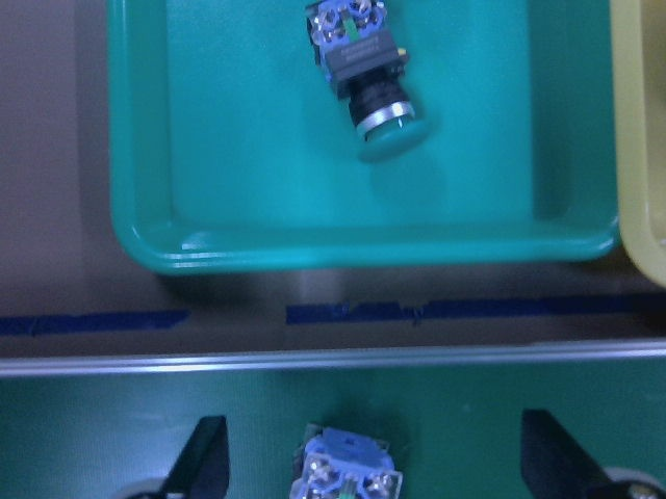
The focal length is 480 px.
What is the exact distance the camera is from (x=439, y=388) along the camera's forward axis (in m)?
0.18

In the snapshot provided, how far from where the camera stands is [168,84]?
0.25 meters

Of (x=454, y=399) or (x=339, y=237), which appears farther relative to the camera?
(x=339, y=237)

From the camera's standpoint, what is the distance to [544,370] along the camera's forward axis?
0.603 feet

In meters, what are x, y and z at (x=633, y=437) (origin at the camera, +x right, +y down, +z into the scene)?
(0.114, 0.072, 0.184)

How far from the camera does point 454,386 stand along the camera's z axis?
0.18 metres

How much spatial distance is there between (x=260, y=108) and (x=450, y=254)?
12.2cm

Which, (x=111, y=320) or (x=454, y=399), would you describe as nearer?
(x=454, y=399)

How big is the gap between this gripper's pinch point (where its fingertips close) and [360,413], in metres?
0.02

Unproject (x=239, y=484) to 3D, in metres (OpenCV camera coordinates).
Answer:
(-0.036, 0.090, 0.184)

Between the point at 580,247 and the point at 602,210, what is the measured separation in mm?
24

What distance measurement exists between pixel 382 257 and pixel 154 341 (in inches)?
5.02

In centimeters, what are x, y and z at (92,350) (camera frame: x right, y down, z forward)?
(-12.8, 5.3, 25.4)

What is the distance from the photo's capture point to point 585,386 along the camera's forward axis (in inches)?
7.24

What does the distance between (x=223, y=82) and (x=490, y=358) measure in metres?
0.19

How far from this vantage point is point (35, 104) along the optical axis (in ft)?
0.83

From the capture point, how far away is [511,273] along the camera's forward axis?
0.830ft

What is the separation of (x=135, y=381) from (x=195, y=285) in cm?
7.6

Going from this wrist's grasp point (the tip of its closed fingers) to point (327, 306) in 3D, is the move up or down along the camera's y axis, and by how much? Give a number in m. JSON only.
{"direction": "up", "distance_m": 0.028}

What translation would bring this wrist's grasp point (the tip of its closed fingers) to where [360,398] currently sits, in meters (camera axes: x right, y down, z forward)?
(-0.002, -0.001, 0.024)

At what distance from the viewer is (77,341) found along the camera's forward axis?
254 mm

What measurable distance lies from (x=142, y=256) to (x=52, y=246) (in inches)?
2.49

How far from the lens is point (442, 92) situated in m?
0.25

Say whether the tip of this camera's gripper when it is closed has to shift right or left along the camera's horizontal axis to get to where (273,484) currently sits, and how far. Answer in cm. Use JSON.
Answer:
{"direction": "left", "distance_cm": 3.5}

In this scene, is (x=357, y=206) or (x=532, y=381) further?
(x=357, y=206)
